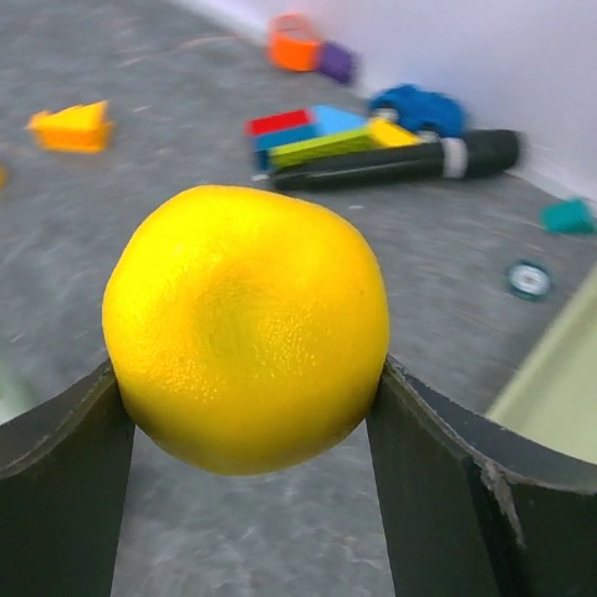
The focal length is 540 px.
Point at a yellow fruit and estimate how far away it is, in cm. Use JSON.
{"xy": [248, 311], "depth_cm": 11.3}
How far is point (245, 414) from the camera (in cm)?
11.4
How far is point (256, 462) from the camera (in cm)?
12.0
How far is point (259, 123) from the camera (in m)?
0.517
